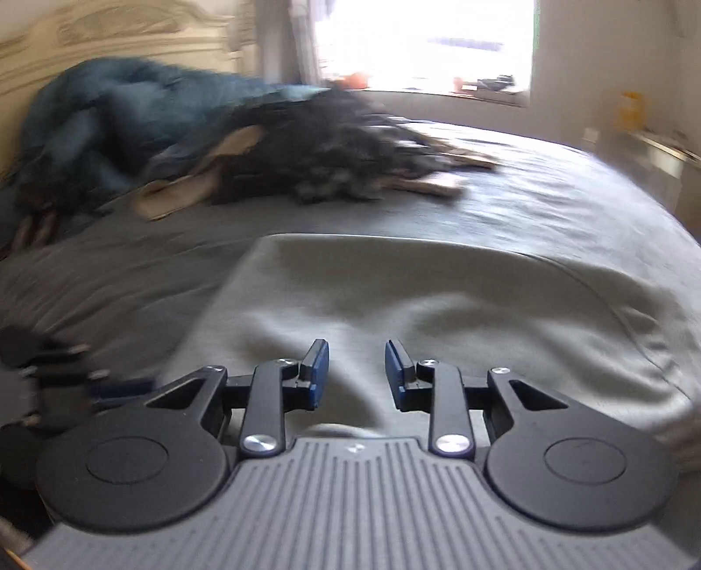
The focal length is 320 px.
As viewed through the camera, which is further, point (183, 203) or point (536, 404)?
point (183, 203)

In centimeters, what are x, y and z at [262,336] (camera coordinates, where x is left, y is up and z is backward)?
(7.7, -5.5, -26.3)

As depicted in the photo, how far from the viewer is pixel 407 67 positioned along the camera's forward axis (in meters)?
2.46

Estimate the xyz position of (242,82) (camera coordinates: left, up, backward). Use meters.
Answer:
(0.488, 0.823, -1.198)

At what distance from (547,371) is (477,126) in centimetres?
221.6

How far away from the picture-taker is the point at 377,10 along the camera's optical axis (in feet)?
6.98

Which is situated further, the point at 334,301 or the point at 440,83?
the point at 440,83

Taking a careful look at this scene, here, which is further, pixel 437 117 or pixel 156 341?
pixel 437 117

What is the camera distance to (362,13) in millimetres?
2122

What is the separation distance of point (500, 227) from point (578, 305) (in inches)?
9.87

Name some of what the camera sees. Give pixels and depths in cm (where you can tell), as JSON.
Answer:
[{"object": "blue duvet", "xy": [109, 118], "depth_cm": 68.6}, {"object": "grey garment", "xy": [438, 298], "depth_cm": 29.1}, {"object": "headboard", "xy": [109, 34]}]

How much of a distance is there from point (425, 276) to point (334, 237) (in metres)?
0.11

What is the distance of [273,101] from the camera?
637 mm

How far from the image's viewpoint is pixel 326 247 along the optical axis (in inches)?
13.55

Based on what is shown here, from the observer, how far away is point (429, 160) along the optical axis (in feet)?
2.29

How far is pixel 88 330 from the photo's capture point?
285 mm

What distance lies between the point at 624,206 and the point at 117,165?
1.43 m

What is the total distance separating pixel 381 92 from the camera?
213.4 cm
